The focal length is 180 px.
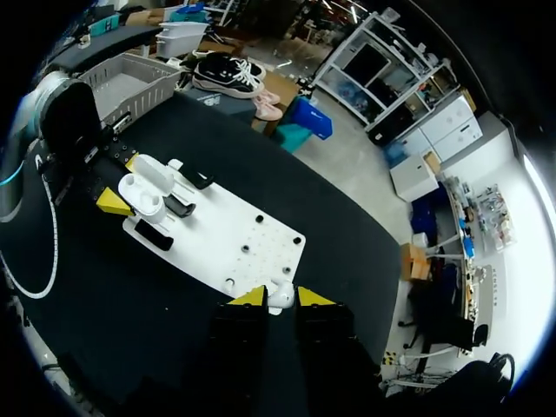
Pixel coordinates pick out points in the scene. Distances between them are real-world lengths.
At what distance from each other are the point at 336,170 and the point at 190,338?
1.849 meters

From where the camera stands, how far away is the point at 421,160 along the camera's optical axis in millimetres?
1860

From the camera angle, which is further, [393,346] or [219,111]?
[393,346]

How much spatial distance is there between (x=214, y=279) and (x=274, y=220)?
15.0cm

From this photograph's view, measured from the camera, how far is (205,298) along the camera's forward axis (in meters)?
0.244

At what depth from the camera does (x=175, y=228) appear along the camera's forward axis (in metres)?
0.253

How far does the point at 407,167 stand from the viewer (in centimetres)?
207.8

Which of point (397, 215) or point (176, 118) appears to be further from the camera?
point (397, 215)

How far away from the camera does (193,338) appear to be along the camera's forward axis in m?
0.211

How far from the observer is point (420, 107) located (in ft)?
6.214

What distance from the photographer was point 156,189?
12.4 centimetres

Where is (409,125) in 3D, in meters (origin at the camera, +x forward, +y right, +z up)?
(2.130, 2.042, 1.484)

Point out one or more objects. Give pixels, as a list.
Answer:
- small white earbud [280,292]

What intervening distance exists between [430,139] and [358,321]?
317.4 cm

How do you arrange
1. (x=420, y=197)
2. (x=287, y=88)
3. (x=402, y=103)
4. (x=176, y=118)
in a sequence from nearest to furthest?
1. (x=176, y=118)
2. (x=287, y=88)
3. (x=402, y=103)
4. (x=420, y=197)

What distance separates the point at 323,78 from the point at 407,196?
2.296 m

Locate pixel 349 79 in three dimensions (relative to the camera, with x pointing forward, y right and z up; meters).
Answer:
(2.154, 1.078, 2.210)

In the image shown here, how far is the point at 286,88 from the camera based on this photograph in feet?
3.308
